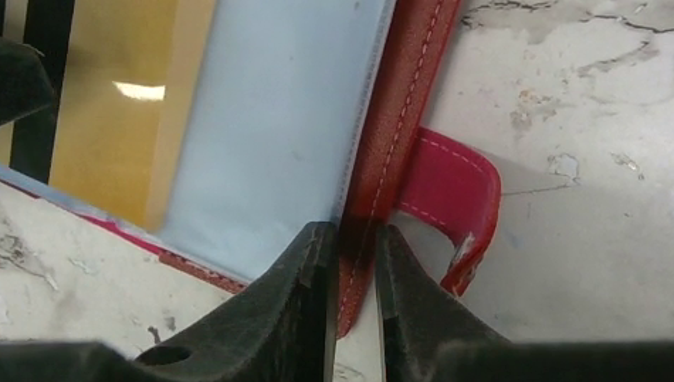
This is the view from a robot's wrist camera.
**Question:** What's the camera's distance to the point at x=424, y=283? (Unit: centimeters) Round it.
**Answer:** 10 centimeters.

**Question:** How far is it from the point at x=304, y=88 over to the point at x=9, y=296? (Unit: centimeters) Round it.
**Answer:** 14 centimeters.

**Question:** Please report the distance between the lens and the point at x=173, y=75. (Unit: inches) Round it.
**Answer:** 6 inches.

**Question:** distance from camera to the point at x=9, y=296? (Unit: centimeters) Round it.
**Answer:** 21 centimeters.

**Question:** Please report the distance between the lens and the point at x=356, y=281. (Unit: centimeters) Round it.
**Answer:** 16 centimeters.

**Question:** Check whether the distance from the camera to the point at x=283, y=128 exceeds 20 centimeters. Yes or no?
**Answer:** No.

